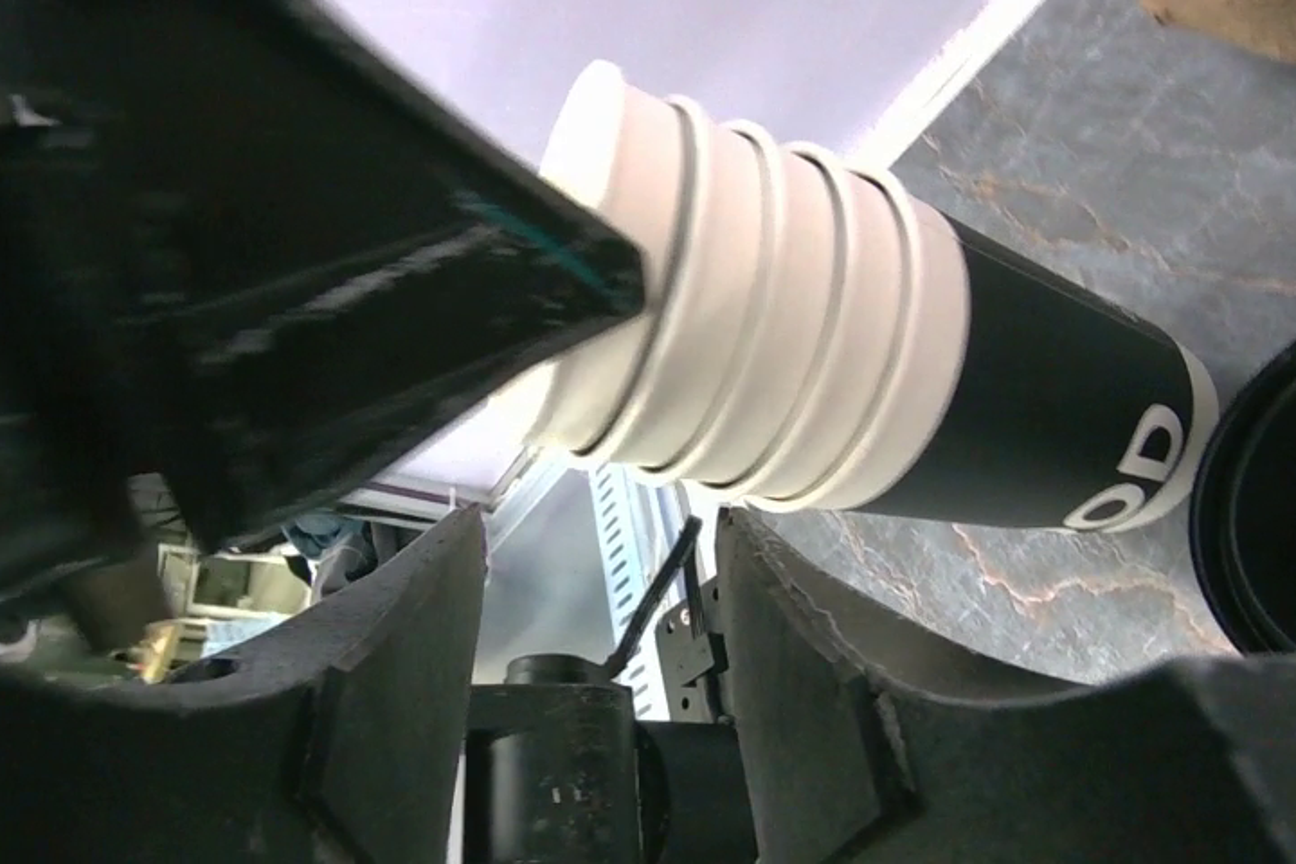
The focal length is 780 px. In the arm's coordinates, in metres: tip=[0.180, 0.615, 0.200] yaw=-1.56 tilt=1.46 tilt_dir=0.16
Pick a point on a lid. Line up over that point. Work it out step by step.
Lid: at (1280, 531)
Where the gripper would land: (1092, 646)
Gap right in the image ~ 0.070 m
Gap up in the image ~ 0.002 m
Image right, in the arm's axes = (cos(yaw), sin(yaw)) = (cos(-1.56), sin(-1.56)) = (0.011, -1.000)
Image up, in the arm's axes = (-sin(yaw), cos(yaw)) = (1.000, 0.011)
Move = gap right * image right + gap up * image up = 0.070 * (0.011, -1.000) + 0.002 * (1.000, 0.011) = (0.003, -0.070) m
Goal = tip + move = (0.180, 0.615) + (0.003, -0.070) = (0.183, 0.545) m
Length of the move = sqrt(0.003**2 + (-0.070)**2) = 0.070 m
Lined up before the move (within 0.02 m)? 0.070 >= 0.02, so no
